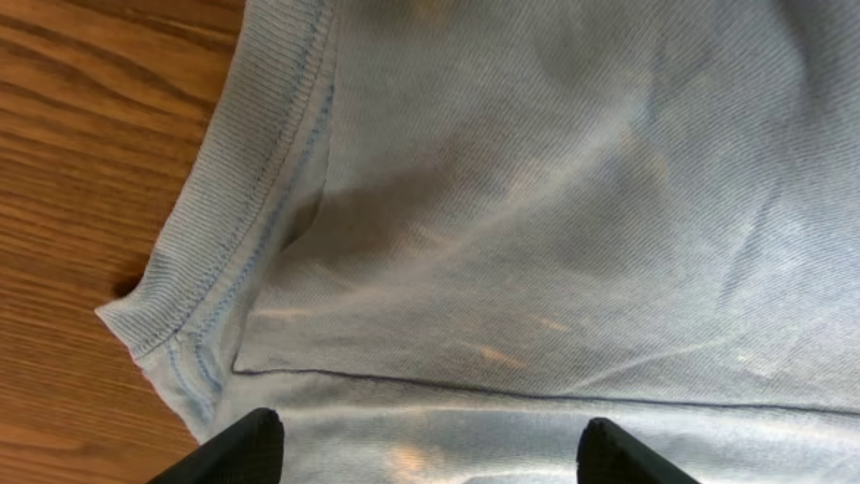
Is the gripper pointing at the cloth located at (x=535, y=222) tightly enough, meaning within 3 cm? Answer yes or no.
no
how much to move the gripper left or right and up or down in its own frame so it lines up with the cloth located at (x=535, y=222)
Right 1.0 in, up 1.3 in.
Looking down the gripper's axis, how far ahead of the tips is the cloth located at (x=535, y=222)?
Approx. 1.3 in.
